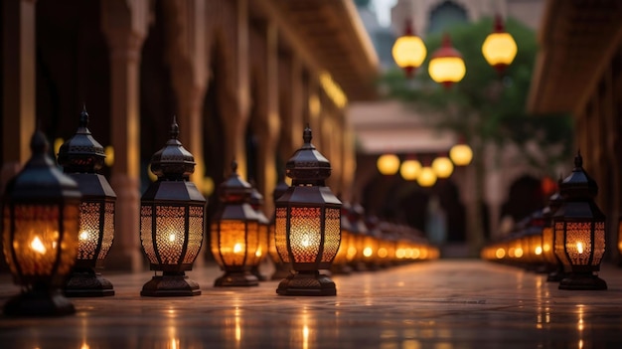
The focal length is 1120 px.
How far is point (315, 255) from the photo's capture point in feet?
28.9

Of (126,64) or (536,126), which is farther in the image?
(536,126)

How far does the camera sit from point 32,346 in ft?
14.7

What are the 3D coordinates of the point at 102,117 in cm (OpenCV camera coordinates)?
(-499, -136, 2675)

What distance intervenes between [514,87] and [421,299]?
3732cm

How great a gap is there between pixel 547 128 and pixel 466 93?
3710 millimetres

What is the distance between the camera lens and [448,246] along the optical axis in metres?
56.3

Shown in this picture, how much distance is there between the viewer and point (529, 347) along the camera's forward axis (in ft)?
14.7

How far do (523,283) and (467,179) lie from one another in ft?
134

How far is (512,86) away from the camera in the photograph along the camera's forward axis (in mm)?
44938

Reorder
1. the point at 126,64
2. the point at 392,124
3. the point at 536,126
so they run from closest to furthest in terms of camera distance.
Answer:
the point at 126,64
the point at 536,126
the point at 392,124

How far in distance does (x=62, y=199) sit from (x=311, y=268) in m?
3.36

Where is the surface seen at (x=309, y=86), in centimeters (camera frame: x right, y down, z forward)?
(-5, -282, 3562)

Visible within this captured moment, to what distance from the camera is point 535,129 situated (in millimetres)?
45562

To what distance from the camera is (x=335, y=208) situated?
8.96 meters

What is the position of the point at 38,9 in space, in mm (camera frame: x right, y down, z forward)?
(-5482, -3315, 22422)

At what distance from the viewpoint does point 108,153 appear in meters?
29.0

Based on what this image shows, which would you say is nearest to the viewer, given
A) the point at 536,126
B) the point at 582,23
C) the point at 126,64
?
the point at 126,64

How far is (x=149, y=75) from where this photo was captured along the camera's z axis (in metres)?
27.9

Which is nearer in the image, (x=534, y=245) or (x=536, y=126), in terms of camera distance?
(x=534, y=245)

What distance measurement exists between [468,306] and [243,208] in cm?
377

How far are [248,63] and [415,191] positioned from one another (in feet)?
123

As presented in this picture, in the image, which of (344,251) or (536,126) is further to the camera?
(536,126)
